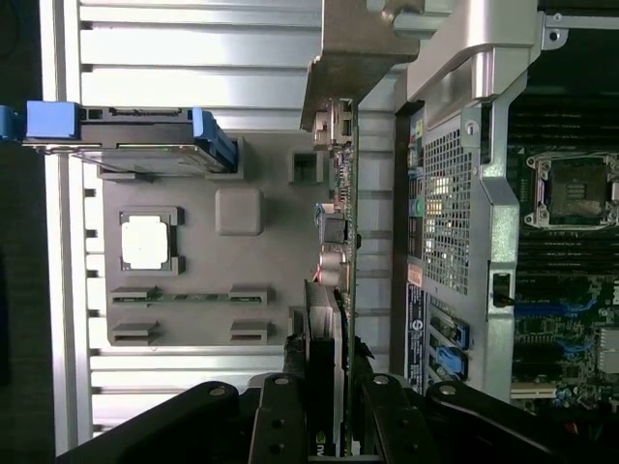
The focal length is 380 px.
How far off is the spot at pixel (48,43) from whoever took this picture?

~363 mm.

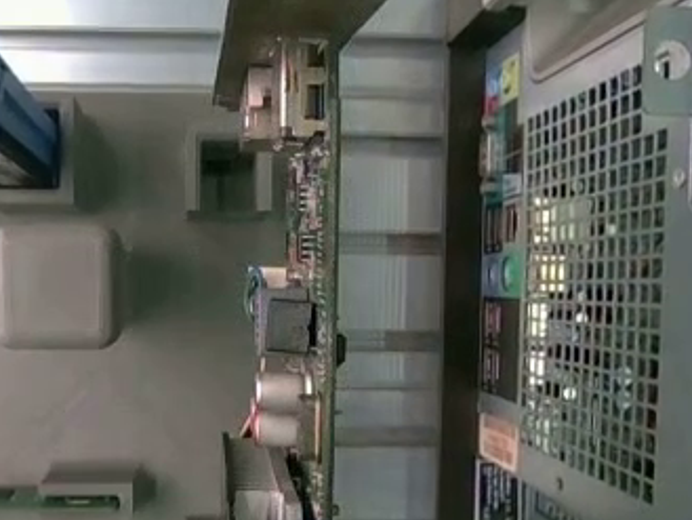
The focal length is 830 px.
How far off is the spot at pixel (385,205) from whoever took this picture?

~348 mm.

